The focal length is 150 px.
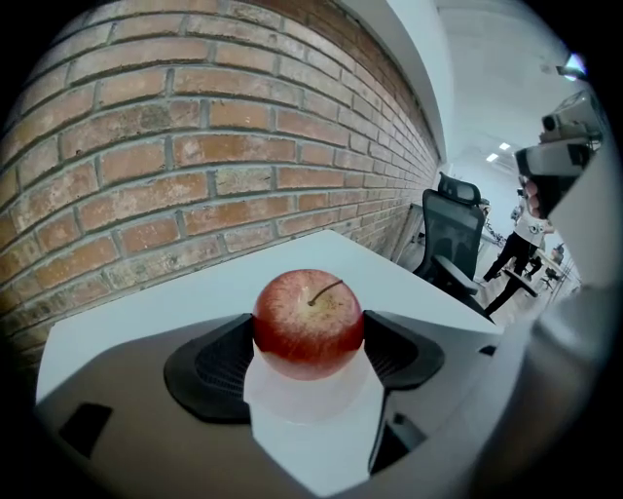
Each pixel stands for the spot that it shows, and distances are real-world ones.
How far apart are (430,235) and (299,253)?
793 mm

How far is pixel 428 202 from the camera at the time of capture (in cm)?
68.8

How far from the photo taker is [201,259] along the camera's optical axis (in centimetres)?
24.4

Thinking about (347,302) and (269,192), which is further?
(269,192)

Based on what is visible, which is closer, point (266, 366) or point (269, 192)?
point (266, 366)

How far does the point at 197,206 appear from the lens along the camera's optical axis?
0.205 meters

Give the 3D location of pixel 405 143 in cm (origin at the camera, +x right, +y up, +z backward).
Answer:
(52.5, 57.2, -63.1)

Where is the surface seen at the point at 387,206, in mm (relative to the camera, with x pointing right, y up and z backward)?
(445, 234, -773)

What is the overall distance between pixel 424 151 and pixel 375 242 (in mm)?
1031

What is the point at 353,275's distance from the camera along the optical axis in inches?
11.38

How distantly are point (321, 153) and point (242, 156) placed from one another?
195 millimetres

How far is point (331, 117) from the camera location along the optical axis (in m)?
0.293

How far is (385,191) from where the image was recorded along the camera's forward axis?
673 mm

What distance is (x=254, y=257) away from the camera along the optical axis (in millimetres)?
308

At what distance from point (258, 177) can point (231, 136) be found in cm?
8.8

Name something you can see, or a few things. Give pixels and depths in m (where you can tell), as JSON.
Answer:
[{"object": "brick wall", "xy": [195, 146], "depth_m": 0.163}, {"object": "person", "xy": [516, 244]}, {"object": "apple", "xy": [310, 325], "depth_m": 0.067}, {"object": "plate", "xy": [313, 407]}]

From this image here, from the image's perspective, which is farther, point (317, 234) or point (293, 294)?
point (317, 234)

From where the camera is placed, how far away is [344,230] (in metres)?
0.549
